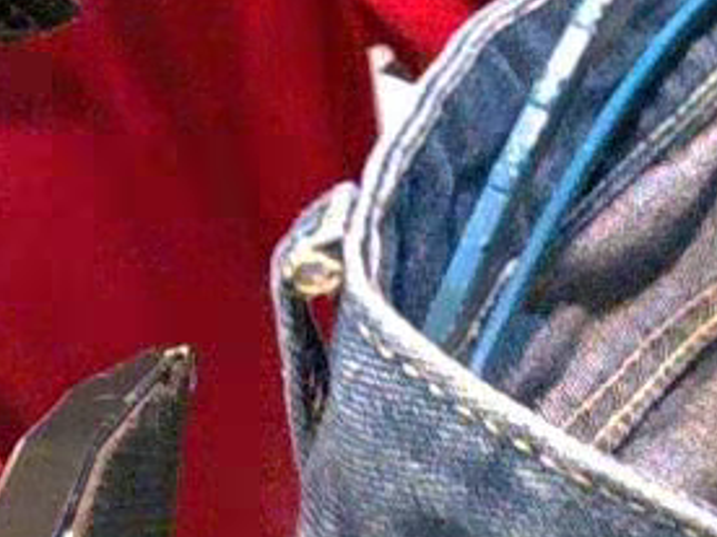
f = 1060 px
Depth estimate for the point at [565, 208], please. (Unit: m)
about 0.155 metres
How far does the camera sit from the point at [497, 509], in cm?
about 10.6 centimetres
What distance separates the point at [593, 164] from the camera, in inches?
about 6.3 inches
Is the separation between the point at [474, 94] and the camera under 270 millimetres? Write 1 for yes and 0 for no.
1
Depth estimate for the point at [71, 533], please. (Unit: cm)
about 8.0 centimetres
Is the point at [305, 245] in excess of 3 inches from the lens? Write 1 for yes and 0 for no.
1
